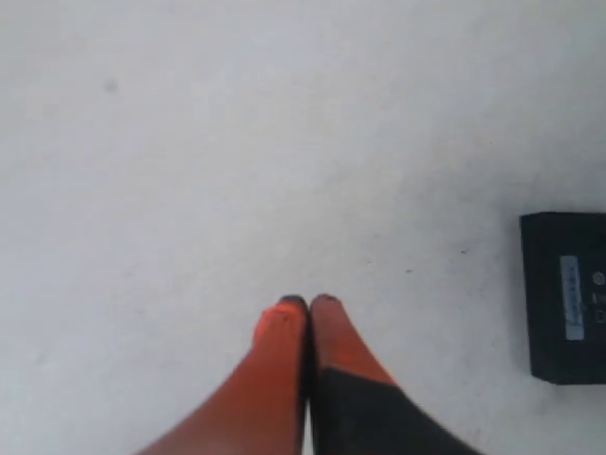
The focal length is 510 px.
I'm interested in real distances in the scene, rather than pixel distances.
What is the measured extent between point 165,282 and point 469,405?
17.0cm

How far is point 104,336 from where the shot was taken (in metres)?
0.254

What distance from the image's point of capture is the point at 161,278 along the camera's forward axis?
0.258 metres

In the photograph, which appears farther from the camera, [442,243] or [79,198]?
[442,243]

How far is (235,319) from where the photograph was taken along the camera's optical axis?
0.262 m

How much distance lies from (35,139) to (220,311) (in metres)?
0.124

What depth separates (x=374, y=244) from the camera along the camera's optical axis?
273 millimetres

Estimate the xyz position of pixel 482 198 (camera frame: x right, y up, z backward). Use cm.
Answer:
(9.9, 1.6, -28.3)

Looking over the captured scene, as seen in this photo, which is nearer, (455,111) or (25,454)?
(25,454)

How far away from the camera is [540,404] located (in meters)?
0.278

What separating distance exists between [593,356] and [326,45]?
20.9 cm

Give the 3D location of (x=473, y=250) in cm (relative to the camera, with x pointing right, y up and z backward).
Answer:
(9.3, -1.2, -28.0)

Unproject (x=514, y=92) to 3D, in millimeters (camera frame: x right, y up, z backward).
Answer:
(121, 77, -289)

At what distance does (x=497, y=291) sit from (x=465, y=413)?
0.065 m

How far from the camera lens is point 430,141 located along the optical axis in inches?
11.05

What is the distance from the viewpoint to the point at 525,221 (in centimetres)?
28.0

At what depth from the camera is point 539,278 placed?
10.62 inches

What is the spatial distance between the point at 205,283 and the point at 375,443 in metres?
0.203

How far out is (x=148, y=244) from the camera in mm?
258

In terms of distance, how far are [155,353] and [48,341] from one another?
0.166 ft

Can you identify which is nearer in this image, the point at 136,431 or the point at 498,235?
the point at 136,431
